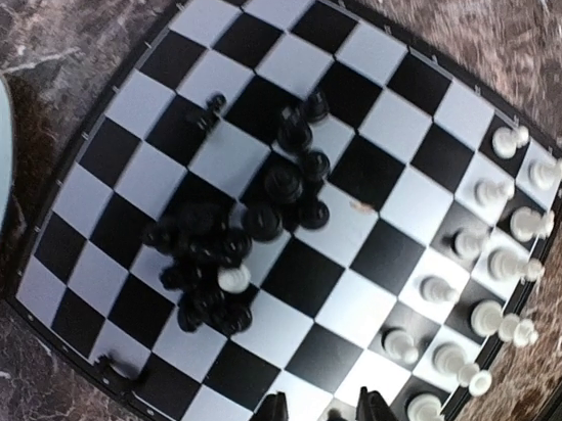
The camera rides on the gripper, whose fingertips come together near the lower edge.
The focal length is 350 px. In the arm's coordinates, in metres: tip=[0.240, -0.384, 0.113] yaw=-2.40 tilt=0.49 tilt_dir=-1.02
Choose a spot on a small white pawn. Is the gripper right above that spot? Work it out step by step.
Small white pawn: at (424, 409)
Where the gripper would land: (306, 337)
Error right in the picture ≈ 0.064 m
Error up in the picture ≈ -0.045 m
Picture right, in the arm's axes = (cos(yaw), sin(yaw)) = (cos(-2.40), sin(-2.40)) = (-0.737, -0.675)
Picture up, in the arm's axes = (-sin(yaw), cos(yaw)) = (0.675, -0.737)
Move = error right × picture right + error up × picture up = 0.064 × (-0.737, -0.675) + (-0.045) × (0.675, -0.737) = (-0.078, -0.010) m
New position = tip + move = (0.240, -0.384) + (-0.078, -0.010) = (0.162, -0.394) m
Distance to move = √((-0.078)² + (-0.010)²) = 0.079 m
Lined up (within 0.02 m)? 0.079 ≥ 0.02, so no
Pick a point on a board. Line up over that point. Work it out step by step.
Board: at (403, 137)
Where the gripper would land: (306, 337)
Error right in the picture ≈ 0.054 m
Error up in the picture ≈ 0.104 m
Picture right, in the arm's axes = (cos(yaw), sin(yaw)) = (cos(-2.40), sin(-2.40)) = (-0.737, -0.675)
Picture up, in the arm's axes = (-sin(yaw), cos(yaw)) = (0.675, -0.737)
Move = error right × picture right + error up × picture up = 0.054 × (-0.737, -0.675) + 0.104 × (0.675, -0.737) = (0.030, -0.113) m
New position = tip + move = (0.240, -0.384) + (0.030, -0.113) = (0.270, -0.497) m
Distance to move = √(0.030² + (-0.113)²) = 0.117 m
Lined up to begin with (within 0.02 m)? 0.117 ≥ 0.02, so no
